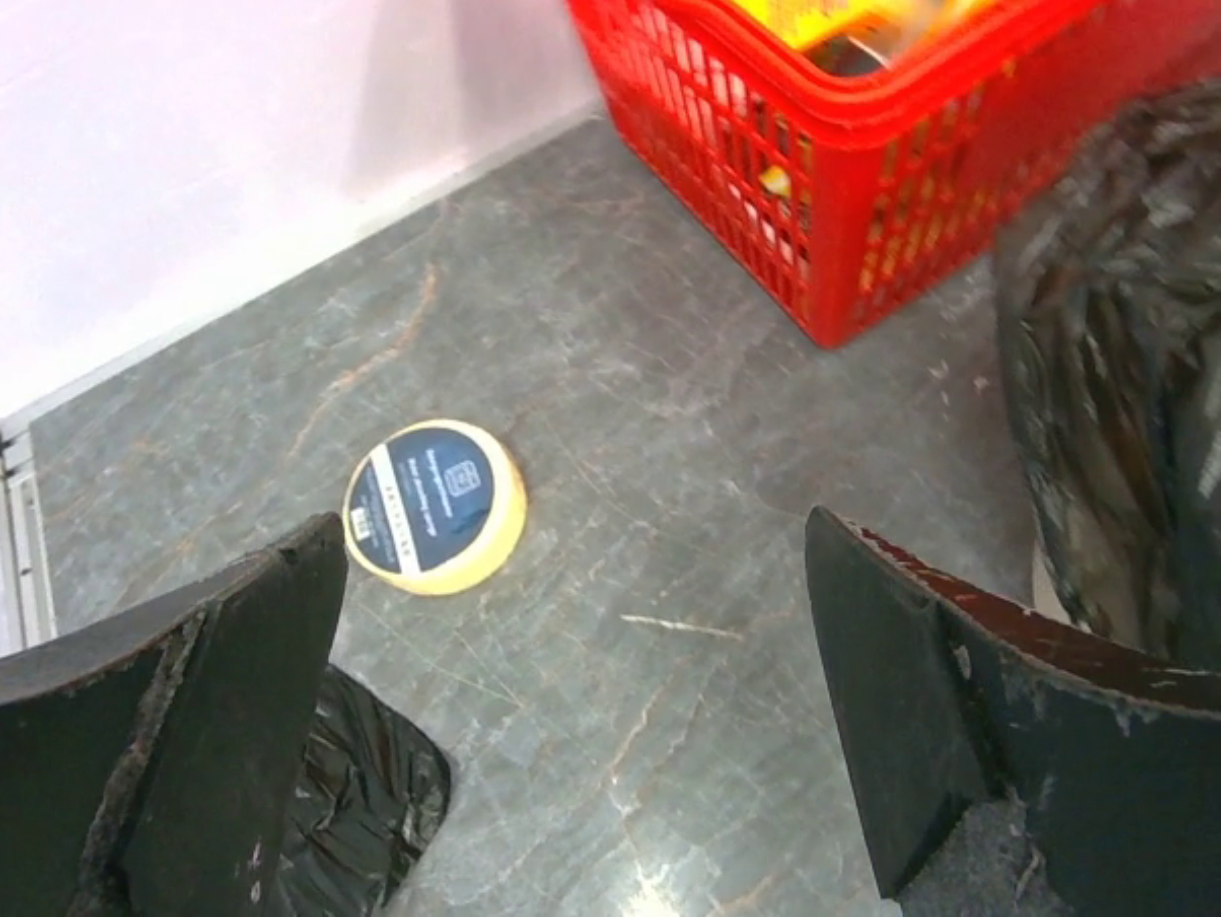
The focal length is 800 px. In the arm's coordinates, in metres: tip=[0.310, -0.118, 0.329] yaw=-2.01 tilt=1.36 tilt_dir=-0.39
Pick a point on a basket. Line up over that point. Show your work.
Basket: pixel (911, 157)
Going straight down, the gripper lands at: (713, 744)
Gap right in the picture ≈ 0.119 m
Gap up in the picture ≈ 0.215 m
Picture right, in the arm's axes = (cos(yaw), sin(yaw)) = (cos(-2.01), sin(-2.01)) = (-0.425, -0.905)
Picture up, in the arm's axes = (-sin(yaw), cos(yaw)) = (0.905, -0.425)
Move = gap right × picture right + gap up × picture up = 0.119 × (-0.425, -0.905) + 0.215 × (0.905, -0.425) = (0.144, -0.199) m
Goal = tip + move = (0.310, -0.118) + (0.144, -0.199) = (0.454, -0.317) m
Length of the move = √(0.144² + (-0.199)²) = 0.246 m
Lined up before the move (within 0.02 m)? 0.246 ≥ 0.02, so no
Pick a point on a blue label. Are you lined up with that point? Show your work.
Blue label: pixel (424, 489)
Going straight down, the gripper lands at: (713, 744)
Gap right in the picture ≈ -0.157 m
Gap up in the picture ≈ 0.143 m
Picture right, in the arm's axes = (cos(yaw), sin(yaw)) = (cos(-2.01), sin(-2.01)) = (-0.425, -0.905)
Picture up, in the arm's axes = (-sin(yaw), cos(yaw)) = (0.905, -0.425)
Move = gap right × picture right + gap up × picture up = -0.157 × (-0.425, -0.905) + 0.143 × (0.905, -0.425) = (0.196, 0.081) m
Goal = tip + move = (0.310, -0.118) + (0.196, 0.081) = (0.506, -0.037) m
Length of the move = √(0.196² + 0.081²) = 0.212 m
Lined up (within 0.02 m)? 0.212 ≥ 0.02, so no
